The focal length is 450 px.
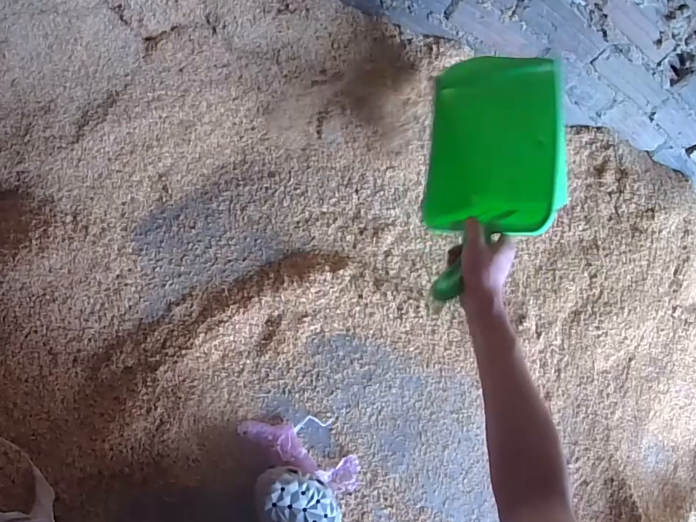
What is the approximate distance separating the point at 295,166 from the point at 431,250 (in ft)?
0.968

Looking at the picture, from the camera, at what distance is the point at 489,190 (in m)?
0.748

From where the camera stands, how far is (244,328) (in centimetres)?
64.9

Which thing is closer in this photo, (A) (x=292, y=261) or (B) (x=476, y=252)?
(B) (x=476, y=252)

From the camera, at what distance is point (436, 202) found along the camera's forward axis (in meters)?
0.725

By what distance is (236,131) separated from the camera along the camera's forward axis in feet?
2.479

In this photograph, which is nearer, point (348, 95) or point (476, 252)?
point (476, 252)

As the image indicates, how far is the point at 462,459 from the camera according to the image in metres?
0.720

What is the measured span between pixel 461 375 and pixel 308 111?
554mm

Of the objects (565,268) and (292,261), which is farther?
(565,268)

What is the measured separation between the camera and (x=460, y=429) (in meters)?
0.740

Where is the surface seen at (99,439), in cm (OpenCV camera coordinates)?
(-31.6, 23.2, 48.1)

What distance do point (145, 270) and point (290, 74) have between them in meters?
0.435

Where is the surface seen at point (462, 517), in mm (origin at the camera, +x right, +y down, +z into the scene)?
(225, 437, 675)

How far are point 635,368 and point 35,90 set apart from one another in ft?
4.608

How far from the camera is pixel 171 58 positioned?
669mm

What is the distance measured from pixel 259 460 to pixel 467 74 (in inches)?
27.16

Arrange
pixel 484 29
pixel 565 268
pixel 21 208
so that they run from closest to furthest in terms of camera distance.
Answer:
pixel 21 208 < pixel 484 29 < pixel 565 268

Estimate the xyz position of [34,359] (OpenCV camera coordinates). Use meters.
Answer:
(-0.424, 0.132, 0.489)

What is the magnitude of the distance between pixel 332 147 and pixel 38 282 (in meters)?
0.557

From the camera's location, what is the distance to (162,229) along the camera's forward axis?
2.200 ft

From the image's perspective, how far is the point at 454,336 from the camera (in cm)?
78.1

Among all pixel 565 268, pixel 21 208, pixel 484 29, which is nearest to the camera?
pixel 21 208
